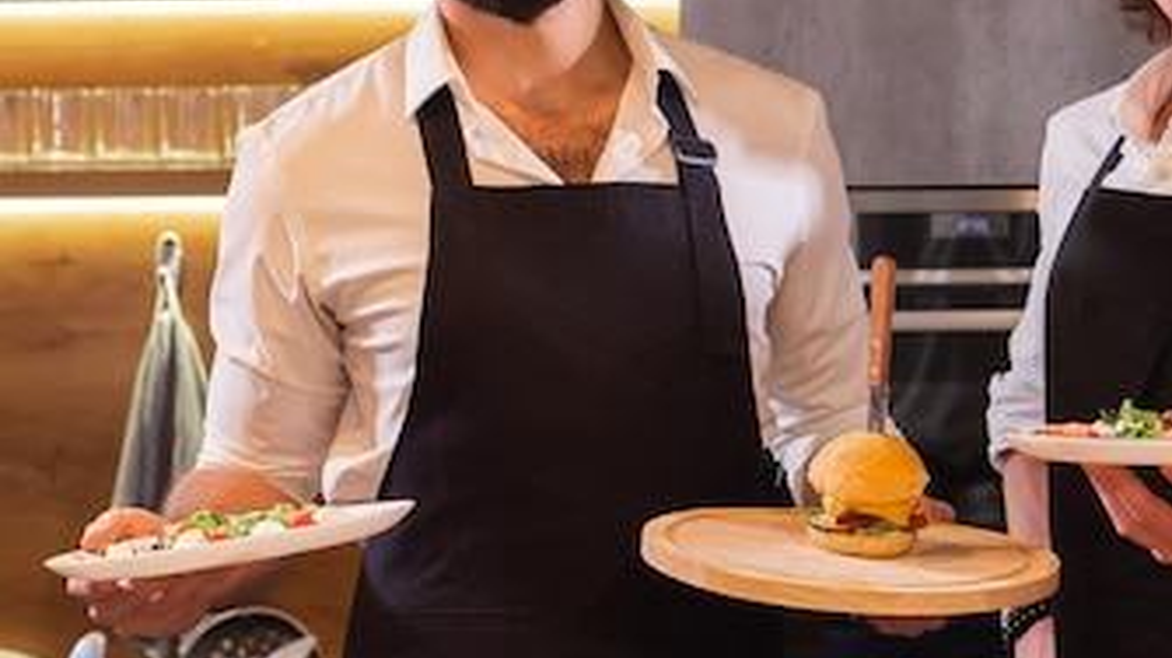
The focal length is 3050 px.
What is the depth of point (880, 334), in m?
2.668
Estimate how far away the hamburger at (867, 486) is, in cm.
261.9
